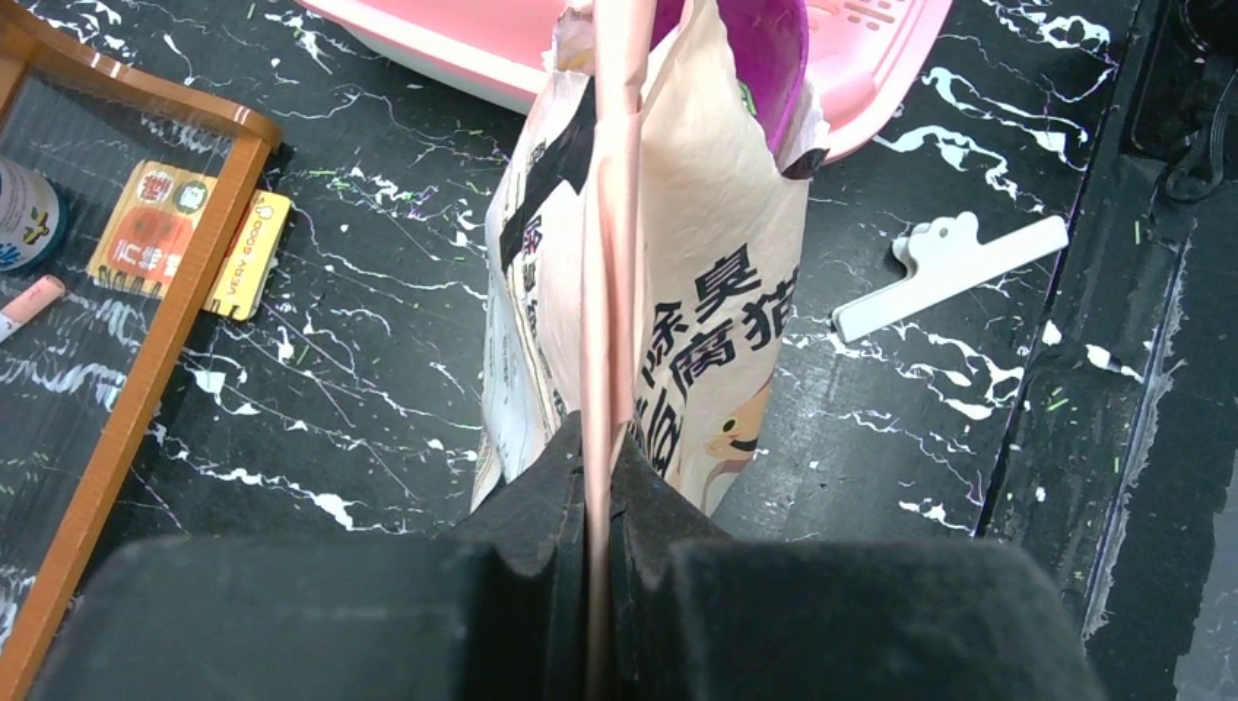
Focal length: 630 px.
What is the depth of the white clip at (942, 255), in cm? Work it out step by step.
Real span ≈ 4.4 cm
Opposite edges: (928, 224), (958, 292)
Span in the image = √((958 − 928)² + (292 − 224)²) = 74 px
Distance = focal length × real span ÷ span in the image = 630 × 4.4 ÷ 74 = 37.5 cm
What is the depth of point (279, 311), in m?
0.382
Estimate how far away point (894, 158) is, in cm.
38.8
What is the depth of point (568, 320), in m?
0.144
